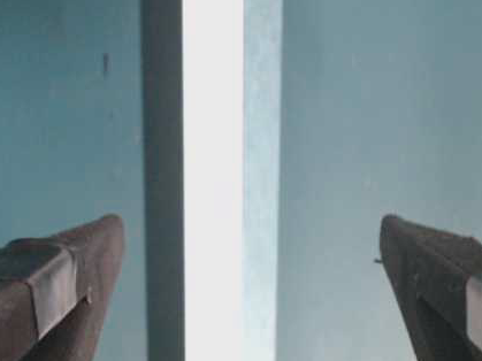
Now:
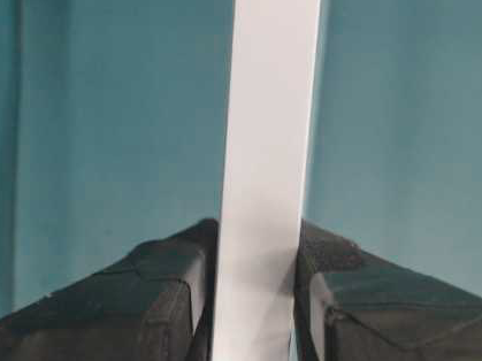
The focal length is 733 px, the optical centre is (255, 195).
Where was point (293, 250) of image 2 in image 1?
moved
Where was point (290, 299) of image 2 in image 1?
moved
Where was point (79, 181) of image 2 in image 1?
out of view
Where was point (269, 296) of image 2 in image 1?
moved
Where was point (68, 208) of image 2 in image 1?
out of view
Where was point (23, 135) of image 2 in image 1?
out of view
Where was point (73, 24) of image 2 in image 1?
out of view
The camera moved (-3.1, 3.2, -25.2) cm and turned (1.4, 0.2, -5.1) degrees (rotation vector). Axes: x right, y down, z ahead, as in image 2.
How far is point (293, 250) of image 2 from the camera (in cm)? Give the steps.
Same point in image 1: it moved, so can't triangulate
Estimated depth ≈ 13.4 cm
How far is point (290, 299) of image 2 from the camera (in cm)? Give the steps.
Same point in image 1: it moved, so can't triangulate
Estimated depth ≈ 13.6 cm
